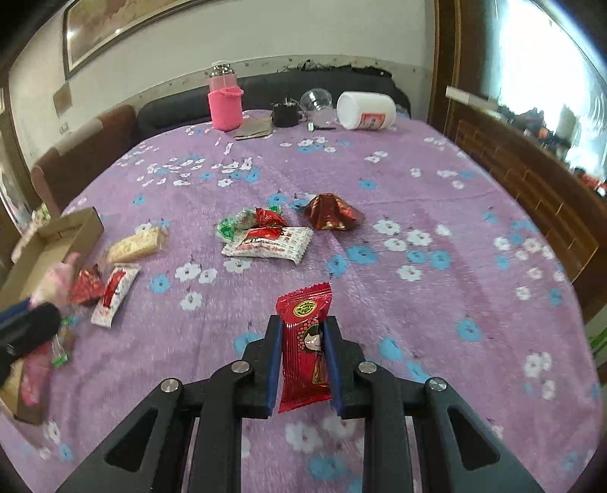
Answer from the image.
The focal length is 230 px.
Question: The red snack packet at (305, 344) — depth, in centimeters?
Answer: I'd say 11.0 centimeters.

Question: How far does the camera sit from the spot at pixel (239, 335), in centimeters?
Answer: 15.6 centimeters.

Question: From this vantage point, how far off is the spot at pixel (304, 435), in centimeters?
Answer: The camera is 10.9 centimeters from the spot at pixel (304, 435).

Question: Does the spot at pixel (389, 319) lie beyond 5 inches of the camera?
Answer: yes

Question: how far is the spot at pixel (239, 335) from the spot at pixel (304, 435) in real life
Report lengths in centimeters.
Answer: About 8.2 centimeters, straight-line.

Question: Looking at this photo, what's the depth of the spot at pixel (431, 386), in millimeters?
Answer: Estimated at 64 millimeters.

